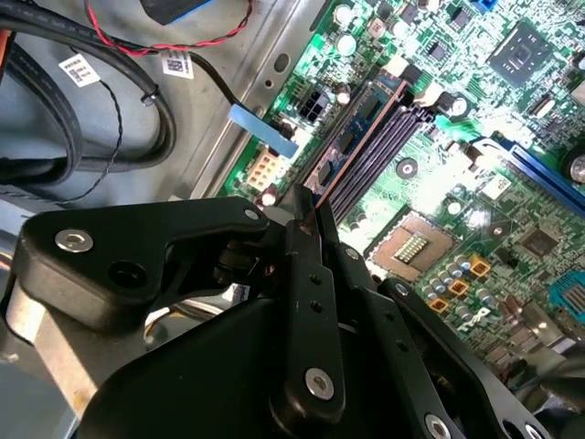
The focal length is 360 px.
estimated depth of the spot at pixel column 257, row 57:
7.1 inches
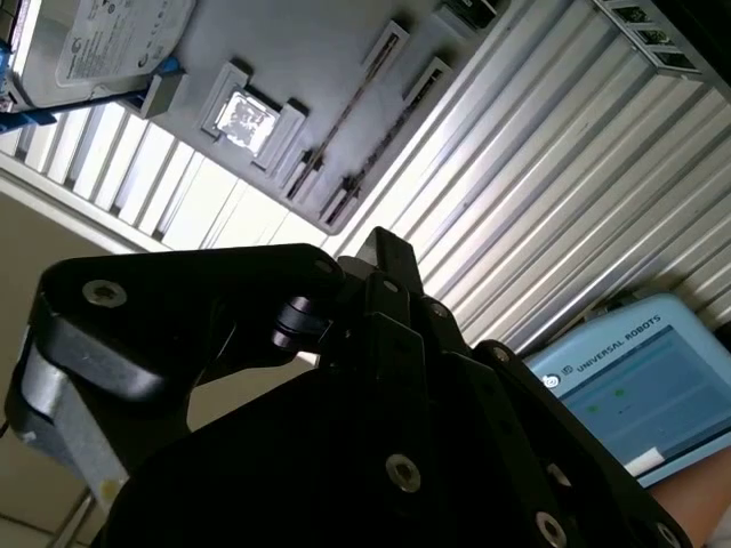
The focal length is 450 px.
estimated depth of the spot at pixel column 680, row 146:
13.3 inches
